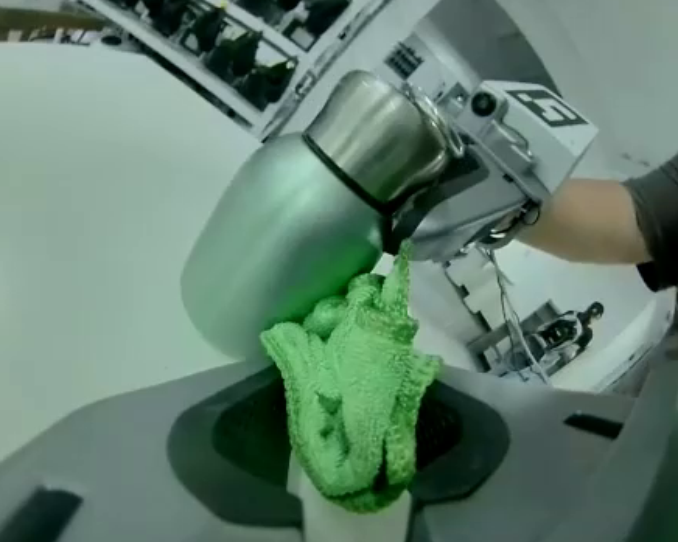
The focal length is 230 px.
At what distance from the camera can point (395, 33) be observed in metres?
1.13

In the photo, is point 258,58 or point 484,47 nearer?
point 258,58

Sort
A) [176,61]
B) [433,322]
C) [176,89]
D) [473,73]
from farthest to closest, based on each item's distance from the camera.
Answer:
[473,73]
[433,322]
[176,61]
[176,89]

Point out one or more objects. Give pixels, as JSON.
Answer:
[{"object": "cloth", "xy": [352, 396]}, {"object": "drink container", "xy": [282, 247]}]

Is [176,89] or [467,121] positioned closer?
[467,121]

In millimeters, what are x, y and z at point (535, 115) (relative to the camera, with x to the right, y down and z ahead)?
(129, -94, 106)

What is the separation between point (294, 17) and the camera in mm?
866

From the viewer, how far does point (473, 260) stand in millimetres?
3825

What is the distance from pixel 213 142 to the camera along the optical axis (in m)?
0.24

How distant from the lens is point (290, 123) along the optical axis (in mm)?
1478

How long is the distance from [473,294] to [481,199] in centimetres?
395.2

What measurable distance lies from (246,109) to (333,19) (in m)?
0.67

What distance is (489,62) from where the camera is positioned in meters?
4.42

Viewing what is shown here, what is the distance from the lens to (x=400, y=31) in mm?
1130

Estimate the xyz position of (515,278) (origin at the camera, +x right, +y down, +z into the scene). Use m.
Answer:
(2.796, 0.200, 3.308)

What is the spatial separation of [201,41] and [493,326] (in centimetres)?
448.7

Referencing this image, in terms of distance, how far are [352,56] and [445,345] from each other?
3018 mm

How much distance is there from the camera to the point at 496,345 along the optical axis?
2.94 meters
